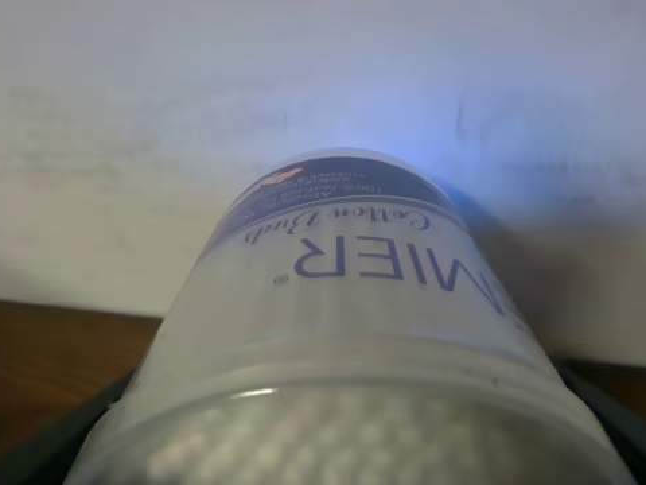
the spot at pixel <362, 200> camera distance:
93 mm
Euclidean the spot at pixel <119, 247>–the spot at pixel <621, 243>:
247 mm
camera-to-spot at pixel <621, 243> distance:
158 mm
measured distance the spot at pixel <613, 162> to the spot at pixel <81, 450>:
155 mm
range to the spot at pixel <81, 450>:
67 mm
the spot at pixel <366, 51> observed depth:
127 mm
the spot at pixel <119, 247> depth value:
254 mm
